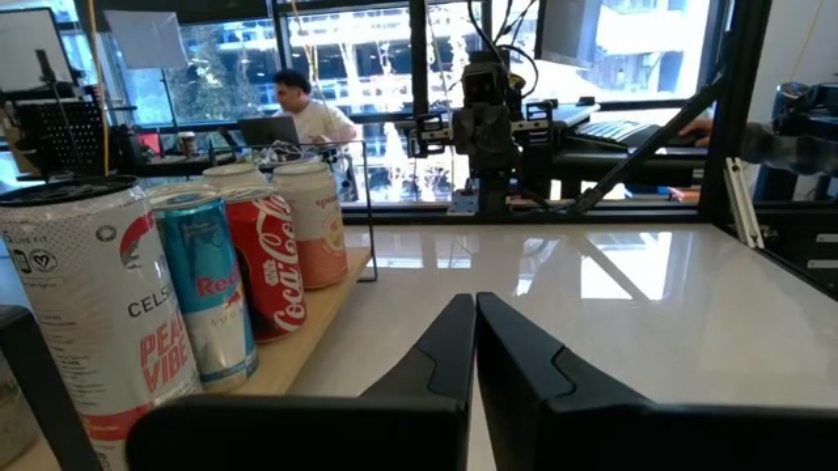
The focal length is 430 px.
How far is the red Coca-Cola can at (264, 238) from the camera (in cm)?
33.8
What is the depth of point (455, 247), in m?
0.66
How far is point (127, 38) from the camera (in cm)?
270.7
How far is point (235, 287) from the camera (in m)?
0.28
